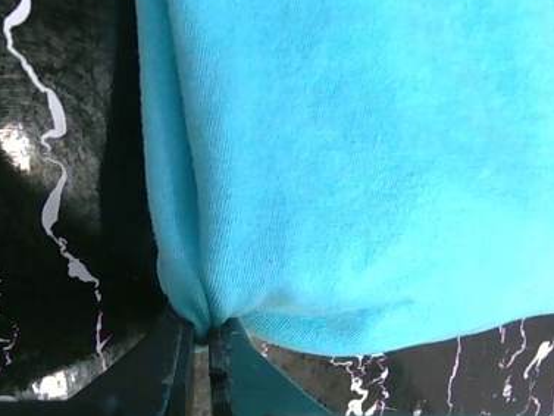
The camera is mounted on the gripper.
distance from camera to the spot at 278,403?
8.1 cm

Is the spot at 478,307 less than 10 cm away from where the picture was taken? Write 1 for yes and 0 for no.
0

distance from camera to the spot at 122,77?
12.7 cm

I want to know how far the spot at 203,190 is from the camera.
12.4 cm

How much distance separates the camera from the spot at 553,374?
28.5 cm

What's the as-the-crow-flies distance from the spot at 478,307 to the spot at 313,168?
6.4 cm

